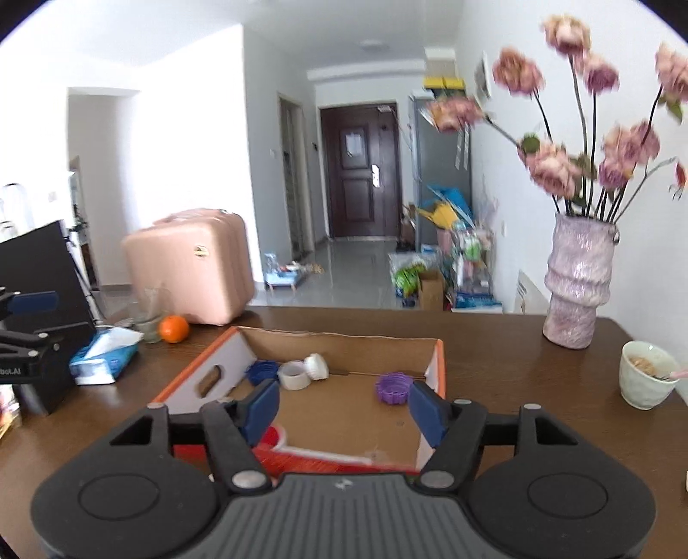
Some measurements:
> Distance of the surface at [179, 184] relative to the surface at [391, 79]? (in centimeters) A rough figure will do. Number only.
328
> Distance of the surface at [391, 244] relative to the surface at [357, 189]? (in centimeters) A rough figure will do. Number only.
99
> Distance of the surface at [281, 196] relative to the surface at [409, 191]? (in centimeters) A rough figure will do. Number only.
203
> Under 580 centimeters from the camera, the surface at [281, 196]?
Yes
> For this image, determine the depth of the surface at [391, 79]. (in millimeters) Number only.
3712
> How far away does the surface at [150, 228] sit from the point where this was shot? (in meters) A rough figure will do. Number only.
0.62
